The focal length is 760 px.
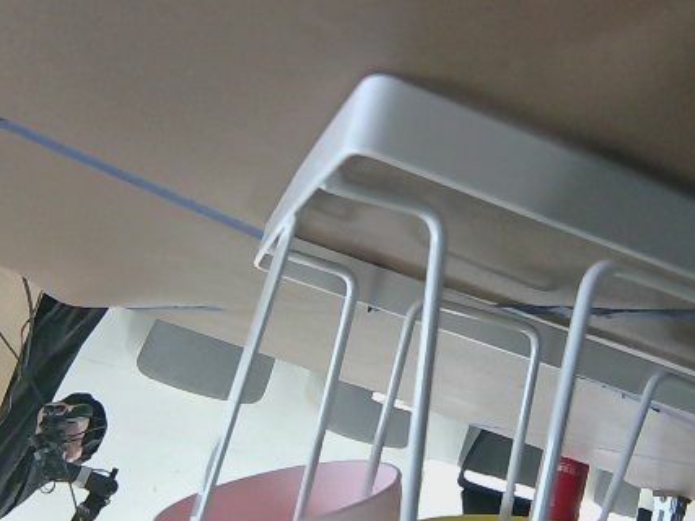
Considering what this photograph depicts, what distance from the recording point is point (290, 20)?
0.394 ft

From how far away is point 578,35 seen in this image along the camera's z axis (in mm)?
101

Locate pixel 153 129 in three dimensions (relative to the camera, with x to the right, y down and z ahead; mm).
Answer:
(-47, -32, 188)

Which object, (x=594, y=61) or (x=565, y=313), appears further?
(x=565, y=313)

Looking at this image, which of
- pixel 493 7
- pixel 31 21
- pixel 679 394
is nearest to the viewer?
pixel 493 7

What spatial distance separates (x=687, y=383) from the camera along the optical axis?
25.3 cm

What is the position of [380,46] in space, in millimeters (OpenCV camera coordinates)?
(5, -33, 119)

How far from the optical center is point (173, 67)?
5.89 inches

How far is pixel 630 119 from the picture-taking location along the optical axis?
119 mm

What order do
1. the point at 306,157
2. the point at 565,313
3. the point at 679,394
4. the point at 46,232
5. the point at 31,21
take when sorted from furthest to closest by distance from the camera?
the point at 46,232
the point at 679,394
the point at 565,313
the point at 306,157
the point at 31,21

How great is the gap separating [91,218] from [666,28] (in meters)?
0.263

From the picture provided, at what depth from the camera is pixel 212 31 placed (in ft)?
0.430

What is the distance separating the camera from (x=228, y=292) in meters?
0.400

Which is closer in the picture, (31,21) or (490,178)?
(490,178)

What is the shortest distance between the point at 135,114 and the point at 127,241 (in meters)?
0.168

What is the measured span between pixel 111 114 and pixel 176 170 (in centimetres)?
3.3

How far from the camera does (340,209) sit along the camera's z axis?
20.8cm

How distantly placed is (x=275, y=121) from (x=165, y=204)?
106 mm

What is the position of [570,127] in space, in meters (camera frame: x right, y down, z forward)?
(0.038, -0.022, 0.127)

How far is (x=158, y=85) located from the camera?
0.160 m

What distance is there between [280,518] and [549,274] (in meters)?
0.126

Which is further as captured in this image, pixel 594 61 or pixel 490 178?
pixel 490 178
